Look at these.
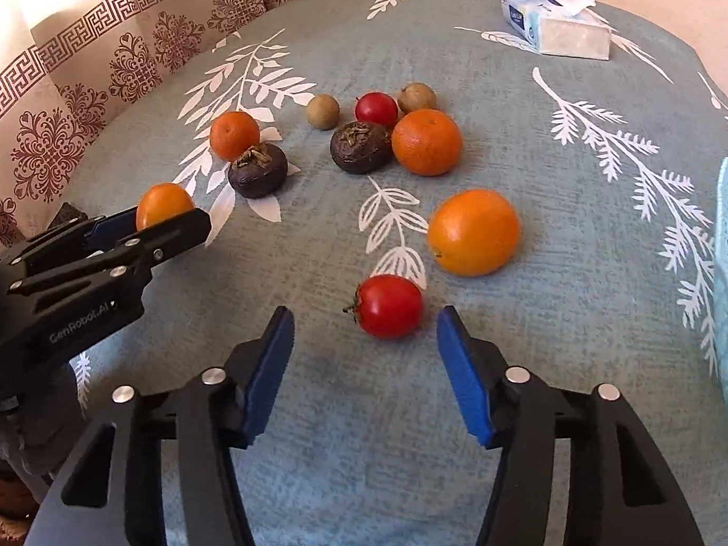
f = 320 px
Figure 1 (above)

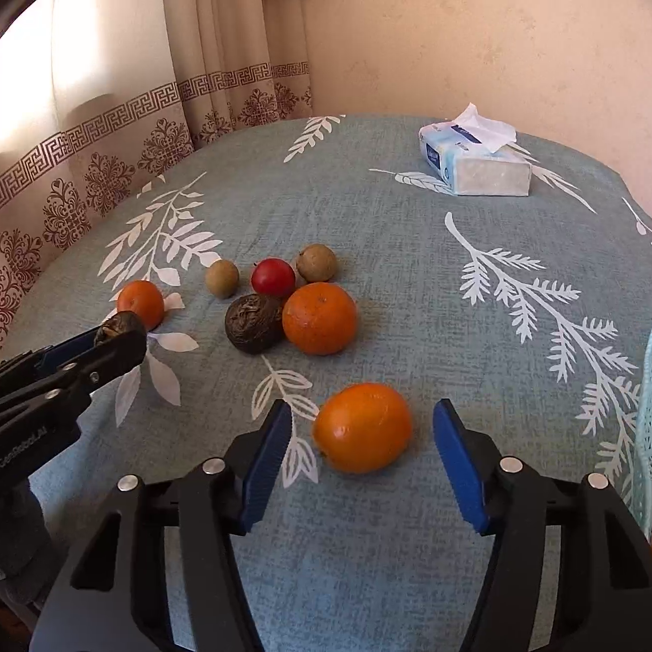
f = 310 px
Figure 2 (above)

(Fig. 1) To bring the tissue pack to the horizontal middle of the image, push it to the left.
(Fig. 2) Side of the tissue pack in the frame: right.
